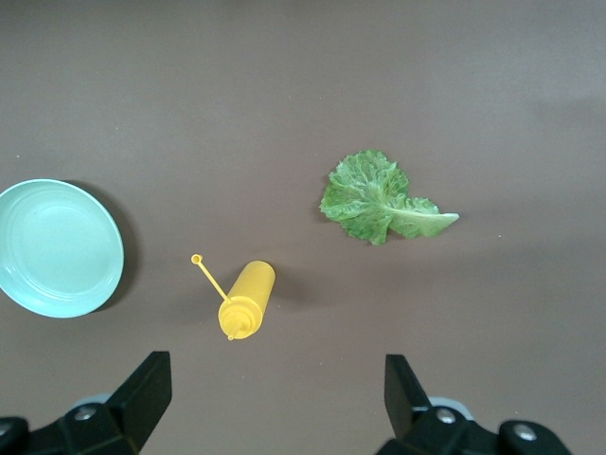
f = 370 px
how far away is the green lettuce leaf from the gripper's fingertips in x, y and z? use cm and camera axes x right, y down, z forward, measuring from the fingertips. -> (9.2, -9.9, 32.2)
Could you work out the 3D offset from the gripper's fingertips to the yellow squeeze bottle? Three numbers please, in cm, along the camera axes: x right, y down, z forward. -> (-5.3, 1.9, 22.3)
